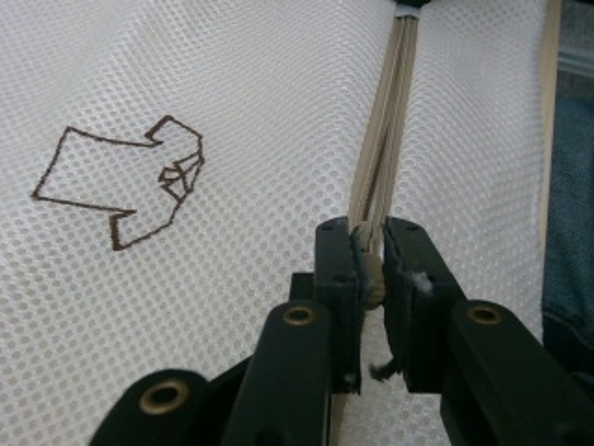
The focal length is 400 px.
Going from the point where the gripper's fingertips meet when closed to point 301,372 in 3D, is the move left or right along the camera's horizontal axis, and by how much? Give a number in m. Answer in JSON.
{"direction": "left", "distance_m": 0.019}

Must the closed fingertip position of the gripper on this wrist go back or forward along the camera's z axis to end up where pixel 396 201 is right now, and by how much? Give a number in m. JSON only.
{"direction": "forward", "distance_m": 0.044}

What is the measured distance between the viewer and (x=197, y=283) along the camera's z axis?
0.15 metres

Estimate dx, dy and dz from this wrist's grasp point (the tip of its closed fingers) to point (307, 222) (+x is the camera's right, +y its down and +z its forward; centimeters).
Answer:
(-1.6, -0.8, 4.7)

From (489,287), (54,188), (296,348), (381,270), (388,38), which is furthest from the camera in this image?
(388,38)

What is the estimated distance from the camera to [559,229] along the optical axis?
0.23m

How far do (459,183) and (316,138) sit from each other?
2.52 inches

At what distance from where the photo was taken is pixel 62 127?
18.5 centimetres

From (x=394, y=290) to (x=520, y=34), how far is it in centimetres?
17.2

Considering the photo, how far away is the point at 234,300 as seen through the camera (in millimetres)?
149

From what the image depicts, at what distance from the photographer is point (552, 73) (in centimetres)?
19.4

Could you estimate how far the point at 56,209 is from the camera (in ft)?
0.55

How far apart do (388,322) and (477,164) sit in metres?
0.10

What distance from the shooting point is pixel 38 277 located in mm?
155

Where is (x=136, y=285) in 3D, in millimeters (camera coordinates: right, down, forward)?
(-58, 23, 153)

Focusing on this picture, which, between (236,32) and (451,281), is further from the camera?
(236,32)

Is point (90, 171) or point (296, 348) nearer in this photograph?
point (296, 348)

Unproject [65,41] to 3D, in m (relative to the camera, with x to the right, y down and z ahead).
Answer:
(-0.113, -0.089, 0.208)

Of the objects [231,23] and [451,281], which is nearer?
[451,281]

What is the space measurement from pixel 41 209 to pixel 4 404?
0.232 feet

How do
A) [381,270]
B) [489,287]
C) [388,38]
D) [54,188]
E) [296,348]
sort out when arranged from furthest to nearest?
1. [388,38]
2. [54,188]
3. [489,287]
4. [381,270]
5. [296,348]

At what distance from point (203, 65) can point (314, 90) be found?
57mm

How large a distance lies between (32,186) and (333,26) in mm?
157

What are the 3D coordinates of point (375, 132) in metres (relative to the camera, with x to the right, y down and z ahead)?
(0.035, -0.039, 0.174)

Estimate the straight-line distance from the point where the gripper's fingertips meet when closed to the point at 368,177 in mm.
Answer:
58

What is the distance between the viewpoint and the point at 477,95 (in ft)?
0.58

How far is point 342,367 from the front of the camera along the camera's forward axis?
0.261 ft
